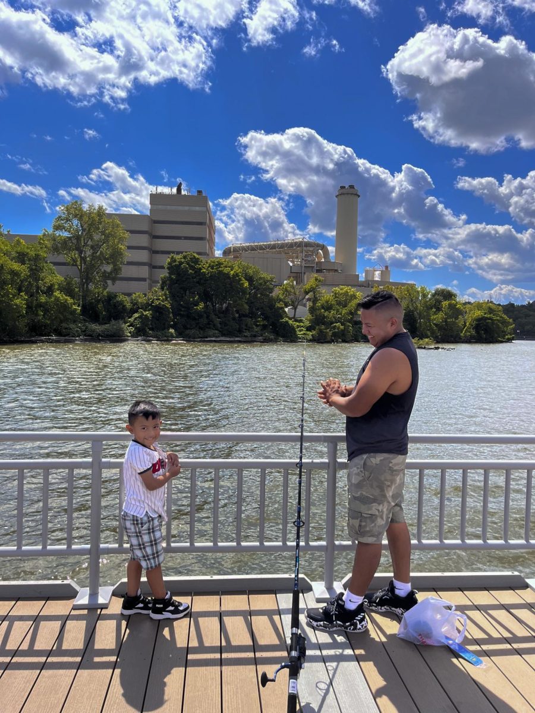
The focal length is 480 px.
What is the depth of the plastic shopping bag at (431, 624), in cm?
252.1
